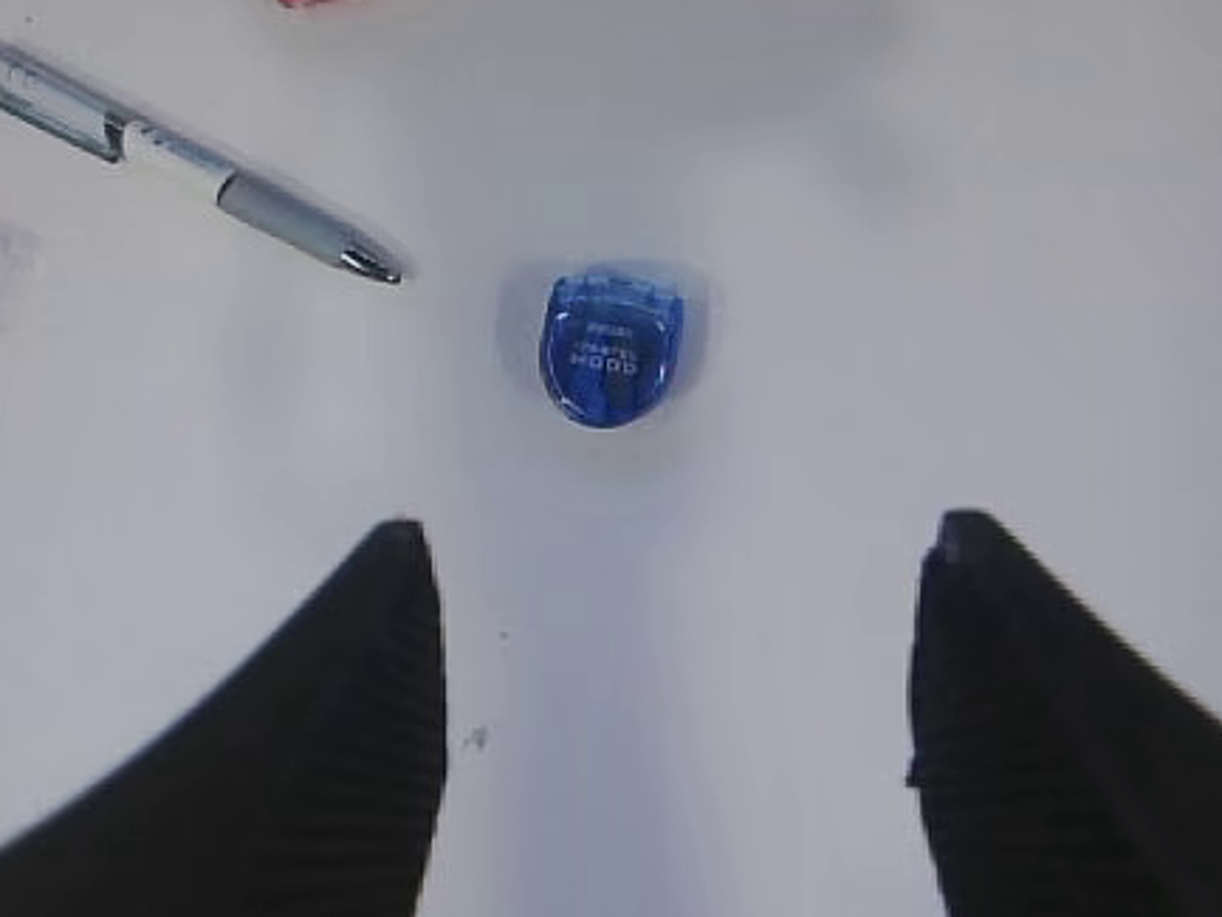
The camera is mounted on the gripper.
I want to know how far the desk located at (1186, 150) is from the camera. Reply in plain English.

The distance between the lens and the desk is 37.9cm.

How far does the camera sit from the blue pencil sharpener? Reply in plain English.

Seen from the camera, the blue pencil sharpener lies at a depth of 37.1cm.

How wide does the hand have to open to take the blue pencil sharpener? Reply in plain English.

The blue pencil sharpener is approximately 4.1cm in width.

